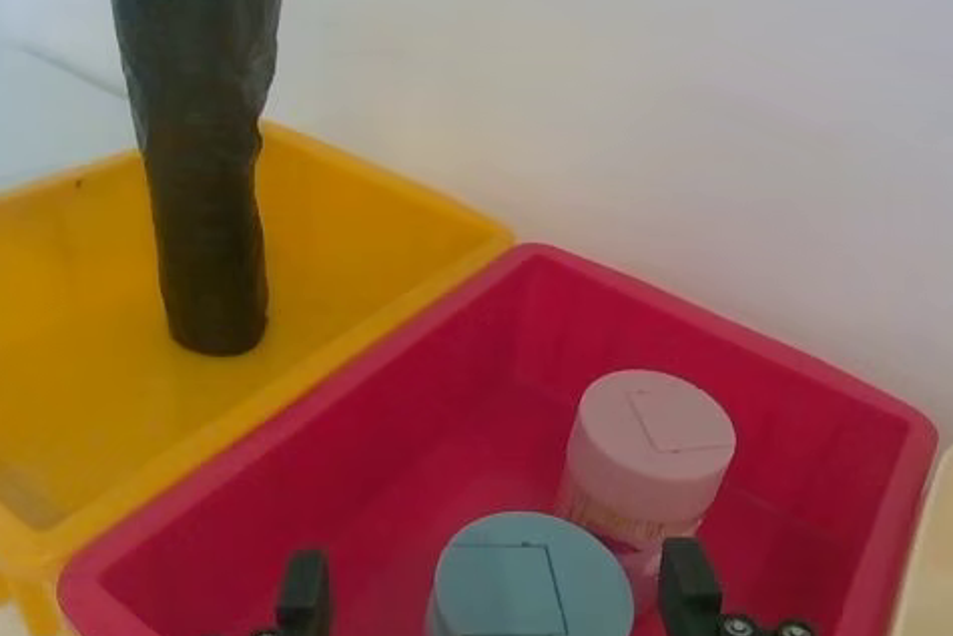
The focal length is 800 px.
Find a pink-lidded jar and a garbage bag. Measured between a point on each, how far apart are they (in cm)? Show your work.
Pink-lidded jar: pixel (651, 440), depth ~ 24.4 cm
Garbage bag: pixel (197, 27), depth ~ 27.4 cm
Difference across the image ~ 20.7 cm
Depth difference = 27.4 - 24.4 = 3.0 cm
Distance = sqrt(difference across the image**2 + depth difference**2) = sqrt(20.7**2 + 3.0**2) = 20.9 cm
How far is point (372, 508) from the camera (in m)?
0.312
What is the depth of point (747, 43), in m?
0.336
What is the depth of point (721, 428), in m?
0.251
